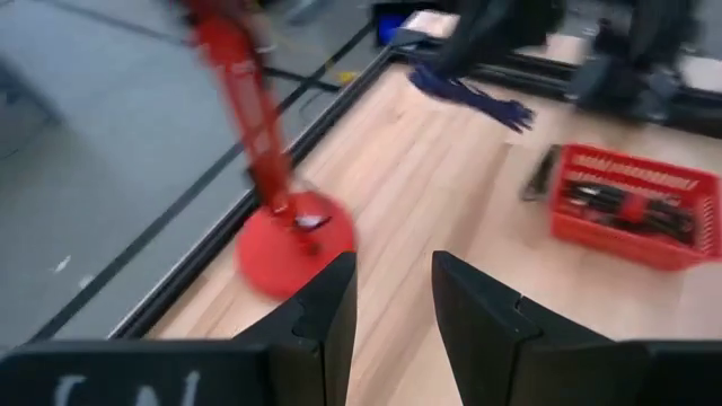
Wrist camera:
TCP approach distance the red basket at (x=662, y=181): 29.8 cm.
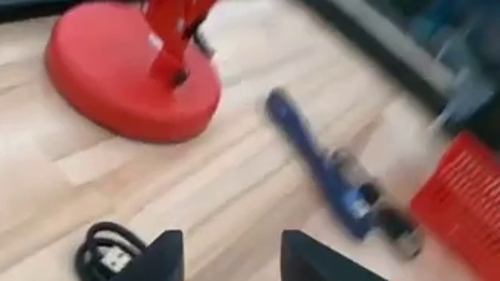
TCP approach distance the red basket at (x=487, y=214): 29.0 cm.
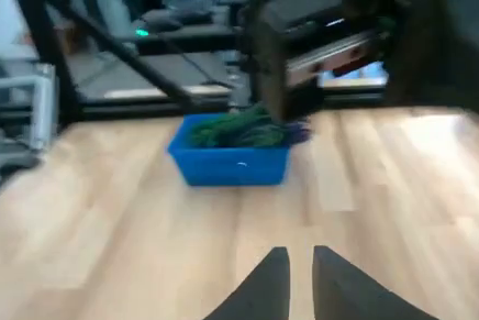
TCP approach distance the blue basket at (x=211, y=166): 31.9 cm.
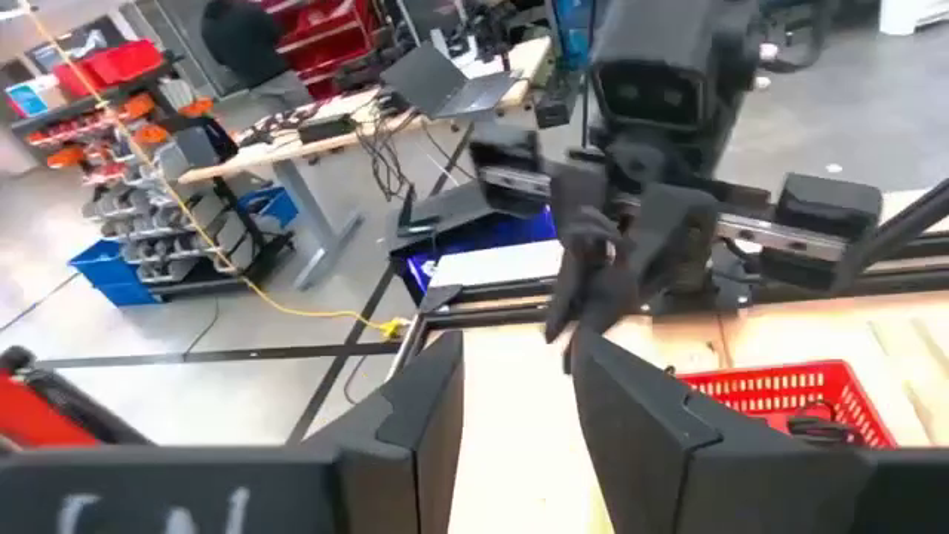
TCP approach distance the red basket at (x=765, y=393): 27.7 cm.
